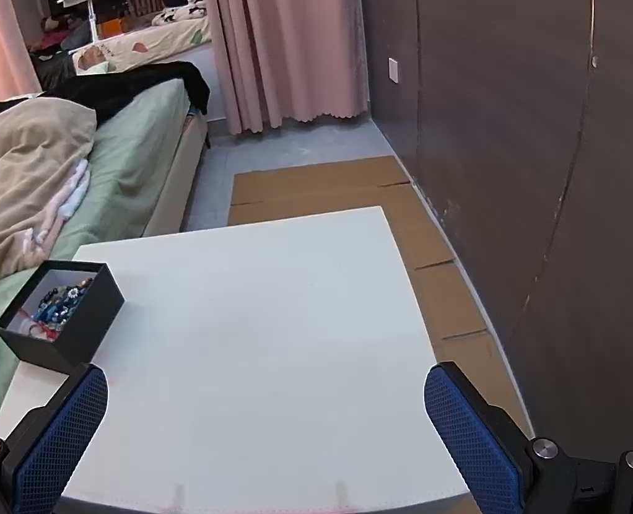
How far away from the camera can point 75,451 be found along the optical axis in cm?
7.5

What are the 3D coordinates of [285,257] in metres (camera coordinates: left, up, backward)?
(0.036, -0.001, -0.444)

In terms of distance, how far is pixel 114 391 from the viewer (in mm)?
311

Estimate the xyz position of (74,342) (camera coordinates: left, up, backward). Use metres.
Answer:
(0.234, -0.085, -0.312)

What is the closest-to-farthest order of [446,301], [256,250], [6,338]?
[6,338]
[256,250]
[446,301]

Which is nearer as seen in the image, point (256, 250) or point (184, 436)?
point (184, 436)

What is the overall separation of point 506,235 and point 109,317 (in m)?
0.78

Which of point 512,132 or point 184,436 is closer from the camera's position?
point 184,436

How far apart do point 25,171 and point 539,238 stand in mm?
1030

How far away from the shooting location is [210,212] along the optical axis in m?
1.35

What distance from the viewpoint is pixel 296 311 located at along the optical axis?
1.246 ft

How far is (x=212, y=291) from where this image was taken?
41.2cm

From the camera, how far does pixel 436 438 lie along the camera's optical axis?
26.1 cm

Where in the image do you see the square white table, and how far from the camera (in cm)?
(258,327), 36.7 cm

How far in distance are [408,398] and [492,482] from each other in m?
0.24

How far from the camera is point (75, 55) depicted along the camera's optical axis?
1474mm

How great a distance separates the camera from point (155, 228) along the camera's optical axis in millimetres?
881

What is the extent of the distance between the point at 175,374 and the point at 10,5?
214.4 cm
